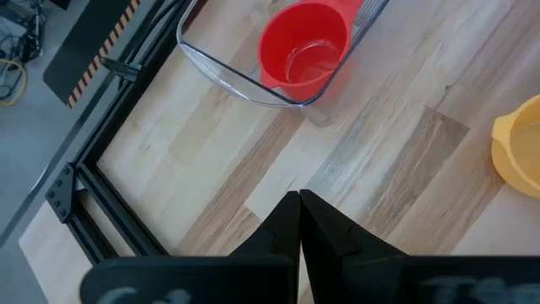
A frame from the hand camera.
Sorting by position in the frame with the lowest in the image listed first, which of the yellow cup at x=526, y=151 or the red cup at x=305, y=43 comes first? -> the yellow cup
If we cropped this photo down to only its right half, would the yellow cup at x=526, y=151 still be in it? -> yes
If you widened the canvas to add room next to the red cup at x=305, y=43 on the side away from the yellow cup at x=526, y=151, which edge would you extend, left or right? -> left
